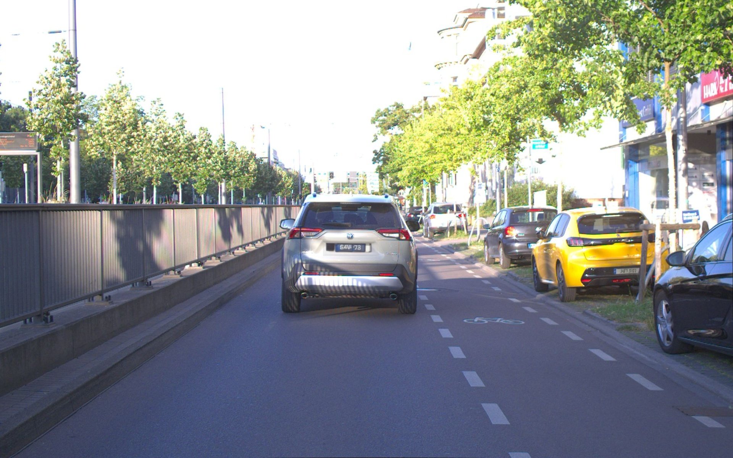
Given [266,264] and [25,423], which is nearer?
[25,423]

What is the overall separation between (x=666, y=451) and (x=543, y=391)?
2.82m

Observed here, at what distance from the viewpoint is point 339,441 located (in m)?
8.51

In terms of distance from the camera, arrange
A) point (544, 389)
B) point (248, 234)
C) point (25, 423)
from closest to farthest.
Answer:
point (25, 423), point (544, 389), point (248, 234)

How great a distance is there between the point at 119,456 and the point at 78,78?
3406 centimetres

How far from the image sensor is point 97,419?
9110 millimetres

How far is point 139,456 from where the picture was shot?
7913 millimetres

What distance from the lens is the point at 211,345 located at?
13.9m

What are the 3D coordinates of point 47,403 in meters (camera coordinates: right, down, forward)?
(-2.16, 1.21, 8.94)

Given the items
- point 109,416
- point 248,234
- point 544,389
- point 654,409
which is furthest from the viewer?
point 248,234

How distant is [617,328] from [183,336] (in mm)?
5621

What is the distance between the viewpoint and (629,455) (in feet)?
26.6

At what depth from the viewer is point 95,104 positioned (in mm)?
41659

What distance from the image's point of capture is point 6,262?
31.3ft

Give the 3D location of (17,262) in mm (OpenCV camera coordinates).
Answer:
(-2605, 283, 9835)

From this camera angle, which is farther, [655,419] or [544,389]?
[544,389]

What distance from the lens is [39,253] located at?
412 inches

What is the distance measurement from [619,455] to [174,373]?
478 cm

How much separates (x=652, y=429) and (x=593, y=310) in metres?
10.1

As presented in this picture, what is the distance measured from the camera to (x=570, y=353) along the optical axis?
1373 centimetres

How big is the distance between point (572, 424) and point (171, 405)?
2940 mm

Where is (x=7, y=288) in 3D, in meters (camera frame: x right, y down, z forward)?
(-2.60, 0.46, 9.52)

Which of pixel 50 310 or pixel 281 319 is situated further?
pixel 281 319
